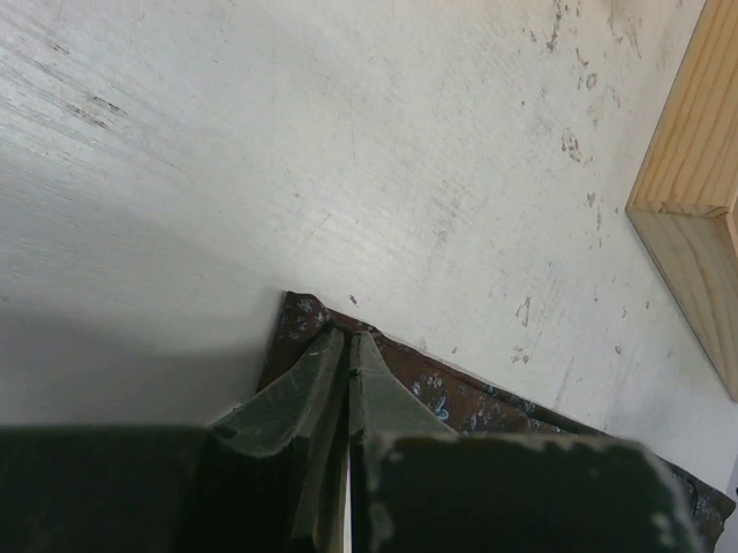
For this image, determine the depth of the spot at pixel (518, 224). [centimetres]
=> 21.3 cm.
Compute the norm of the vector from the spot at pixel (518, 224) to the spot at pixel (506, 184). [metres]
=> 0.020 m.
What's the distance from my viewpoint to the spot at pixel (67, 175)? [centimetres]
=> 10.2 cm.
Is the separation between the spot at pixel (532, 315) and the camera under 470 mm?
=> Yes.
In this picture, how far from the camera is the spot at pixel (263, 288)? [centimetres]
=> 13.7 cm.
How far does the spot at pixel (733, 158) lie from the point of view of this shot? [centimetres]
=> 25.3 cm.
